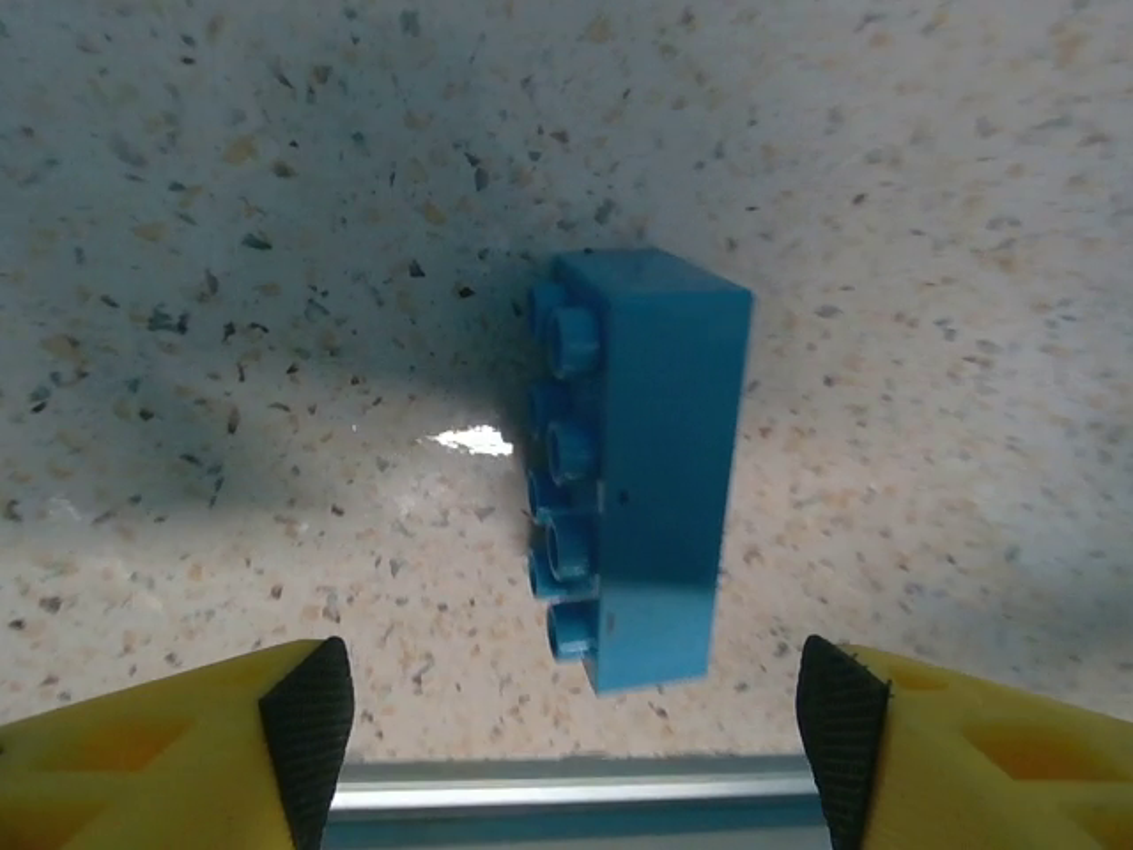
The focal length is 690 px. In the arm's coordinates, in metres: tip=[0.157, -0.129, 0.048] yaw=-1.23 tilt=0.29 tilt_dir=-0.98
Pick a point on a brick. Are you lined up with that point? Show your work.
Brick: at (662, 496)
Where the gripper would land: (545, 600)
Error right in the image ≈ 0.015 m
Error up in the image ≈ 0.021 m
Image right, in the arm's axes = (cos(yaw), sin(yaw)) = (cos(-1.23), sin(-1.23)) = (0.334, -0.942)
Image up, in the arm's axes = (-sin(yaw), cos(yaw)) = (0.942, 0.334)
Move = error right × image right + error up × image up = 0.015 × (0.334, -0.942) + 0.021 × (0.942, 0.334) = (0.025, -0.007) m
New position = tip + move = (0.157, -0.129) + (0.025, -0.007) = (0.182, -0.136) m
Length of the move = √(0.025² + (-0.007)²) = 0.026 m
Lined up (within 0.02 m)? 0.026 ≥ 0.02, so no
